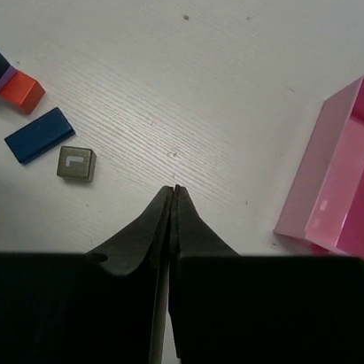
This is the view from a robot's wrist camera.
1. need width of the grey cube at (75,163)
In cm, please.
around 3.3 centimetres
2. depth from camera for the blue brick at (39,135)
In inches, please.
around 13.3 inches
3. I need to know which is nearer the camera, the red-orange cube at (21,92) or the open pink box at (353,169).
the red-orange cube
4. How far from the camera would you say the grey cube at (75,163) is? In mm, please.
around 323 millimetres
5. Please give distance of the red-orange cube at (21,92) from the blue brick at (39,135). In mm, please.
around 43 millimetres
